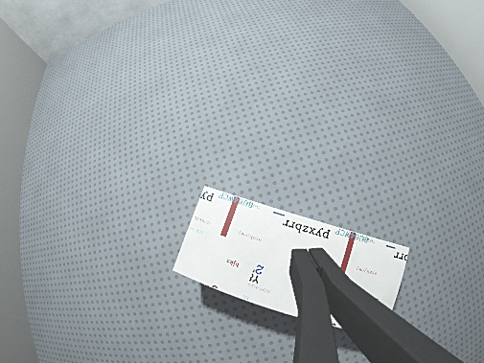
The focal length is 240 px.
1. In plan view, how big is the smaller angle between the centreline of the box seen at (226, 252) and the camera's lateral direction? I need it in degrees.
19 degrees
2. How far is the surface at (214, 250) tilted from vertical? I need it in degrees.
90 degrees
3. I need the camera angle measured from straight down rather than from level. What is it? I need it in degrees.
18 degrees
